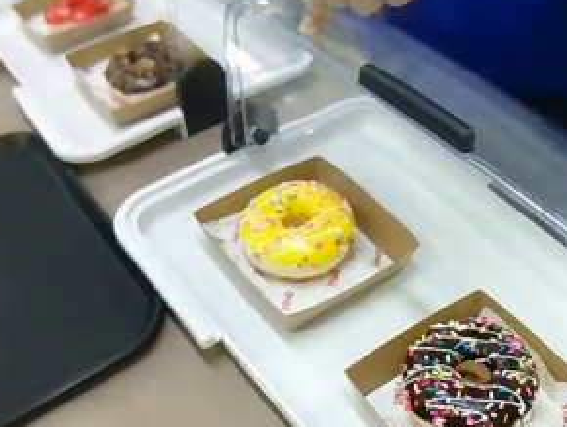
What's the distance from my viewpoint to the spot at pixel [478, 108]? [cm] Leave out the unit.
43.0
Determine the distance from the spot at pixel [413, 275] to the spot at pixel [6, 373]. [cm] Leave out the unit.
33.5
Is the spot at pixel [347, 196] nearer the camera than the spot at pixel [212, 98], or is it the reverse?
spot at pixel [347, 196]
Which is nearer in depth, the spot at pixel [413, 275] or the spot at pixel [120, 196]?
spot at pixel [413, 275]
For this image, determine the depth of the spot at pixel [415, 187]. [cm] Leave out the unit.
64.1
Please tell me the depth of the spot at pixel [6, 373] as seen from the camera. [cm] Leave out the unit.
51.6
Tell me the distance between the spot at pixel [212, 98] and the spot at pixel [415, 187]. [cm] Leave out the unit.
22.5
